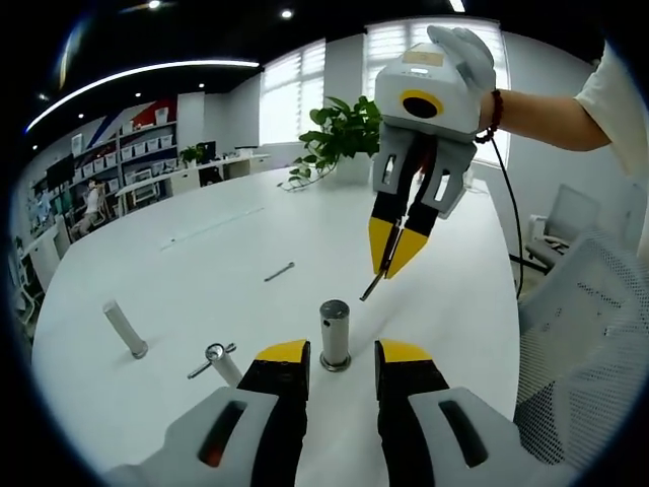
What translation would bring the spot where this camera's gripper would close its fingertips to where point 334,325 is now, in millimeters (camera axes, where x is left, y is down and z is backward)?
(7, -9, -16)

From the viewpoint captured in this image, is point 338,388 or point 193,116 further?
point 193,116

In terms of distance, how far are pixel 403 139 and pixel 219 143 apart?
18.491 feet

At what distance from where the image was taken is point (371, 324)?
0.671ft

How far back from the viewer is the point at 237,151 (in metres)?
3.223

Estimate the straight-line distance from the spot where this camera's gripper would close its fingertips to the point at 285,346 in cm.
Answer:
3.7

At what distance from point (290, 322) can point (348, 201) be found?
443 mm

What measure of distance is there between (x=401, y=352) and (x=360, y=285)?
0.564 ft

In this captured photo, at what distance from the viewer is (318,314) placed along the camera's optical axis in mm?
216

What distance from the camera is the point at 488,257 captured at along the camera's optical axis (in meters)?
0.324

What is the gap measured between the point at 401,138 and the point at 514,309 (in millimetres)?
253

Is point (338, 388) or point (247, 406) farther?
point (338, 388)

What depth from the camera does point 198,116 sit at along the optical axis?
350.2 cm

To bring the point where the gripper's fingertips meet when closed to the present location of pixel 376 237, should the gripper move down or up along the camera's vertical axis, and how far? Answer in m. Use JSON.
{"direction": "up", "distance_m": 0.066}

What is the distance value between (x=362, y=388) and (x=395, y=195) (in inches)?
6.08

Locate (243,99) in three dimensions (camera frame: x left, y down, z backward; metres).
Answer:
(2.112, -3.261, -3.572)

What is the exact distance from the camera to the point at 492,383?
0.412 feet

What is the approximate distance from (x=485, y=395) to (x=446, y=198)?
0.557 feet

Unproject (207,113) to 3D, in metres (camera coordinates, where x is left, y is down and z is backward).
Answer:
(3.174, -3.228, -3.675)

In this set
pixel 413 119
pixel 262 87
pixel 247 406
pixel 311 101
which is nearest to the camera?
pixel 247 406

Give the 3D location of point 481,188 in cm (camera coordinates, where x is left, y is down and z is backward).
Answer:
(-85.1, -35.5, -104.9)

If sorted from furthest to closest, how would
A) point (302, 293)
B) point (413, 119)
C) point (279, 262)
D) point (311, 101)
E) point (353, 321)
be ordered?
1. point (311, 101)
2. point (279, 262)
3. point (302, 293)
4. point (353, 321)
5. point (413, 119)

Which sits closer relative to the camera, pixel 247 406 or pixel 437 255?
pixel 247 406

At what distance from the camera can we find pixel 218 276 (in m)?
0.263

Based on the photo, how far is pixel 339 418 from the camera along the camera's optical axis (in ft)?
0.387

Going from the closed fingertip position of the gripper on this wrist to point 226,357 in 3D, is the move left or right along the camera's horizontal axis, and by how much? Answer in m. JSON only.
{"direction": "left", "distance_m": 0.070}

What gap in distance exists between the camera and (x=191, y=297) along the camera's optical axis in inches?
8.64
